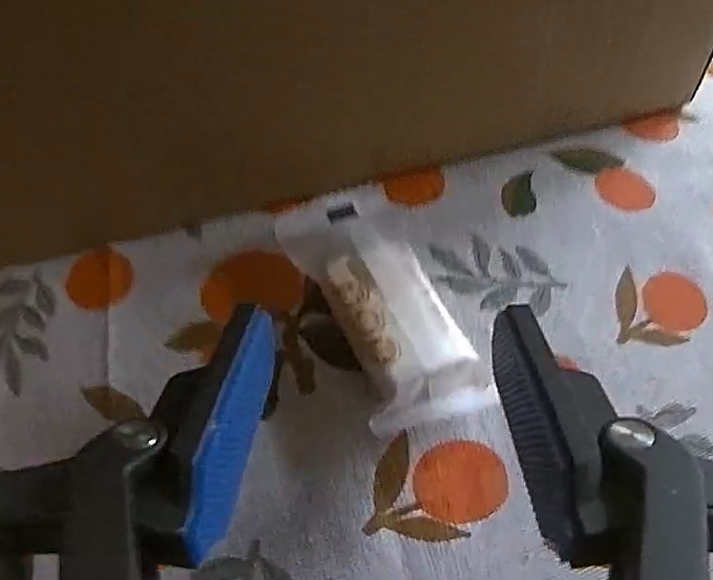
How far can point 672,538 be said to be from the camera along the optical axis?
0.197ft

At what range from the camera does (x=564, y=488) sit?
7.6 centimetres

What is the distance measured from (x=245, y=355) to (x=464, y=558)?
0.067 metres

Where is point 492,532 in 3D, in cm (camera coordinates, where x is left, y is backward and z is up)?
(-3.0, -12.5, -5.6)

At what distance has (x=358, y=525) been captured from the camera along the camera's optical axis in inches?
4.98

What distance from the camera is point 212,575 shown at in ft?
0.391

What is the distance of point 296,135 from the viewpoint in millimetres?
149

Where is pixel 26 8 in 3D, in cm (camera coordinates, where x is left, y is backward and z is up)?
(6.6, -9.4, 5.1)

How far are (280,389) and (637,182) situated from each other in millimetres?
131

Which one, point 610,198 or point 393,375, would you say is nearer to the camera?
point 393,375

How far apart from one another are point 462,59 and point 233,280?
8.5 centimetres

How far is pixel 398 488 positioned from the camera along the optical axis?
13.1 cm

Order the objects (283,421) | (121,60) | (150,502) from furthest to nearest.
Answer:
1. (283,421)
2. (121,60)
3. (150,502)

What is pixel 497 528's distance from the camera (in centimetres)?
12.6

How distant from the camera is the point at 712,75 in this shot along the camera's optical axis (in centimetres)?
21.4

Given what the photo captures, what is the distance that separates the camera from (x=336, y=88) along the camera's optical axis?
0.459ft

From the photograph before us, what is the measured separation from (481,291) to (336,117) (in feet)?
0.199

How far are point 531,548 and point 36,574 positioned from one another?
0.113 metres

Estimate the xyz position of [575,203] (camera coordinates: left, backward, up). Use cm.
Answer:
(-6.8, -17.5, 2.5)

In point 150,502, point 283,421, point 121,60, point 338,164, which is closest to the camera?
point 150,502

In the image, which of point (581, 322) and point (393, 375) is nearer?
point (393, 375)

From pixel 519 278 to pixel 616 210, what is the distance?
0.044 m

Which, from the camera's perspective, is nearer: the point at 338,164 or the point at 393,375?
the point at 393,375
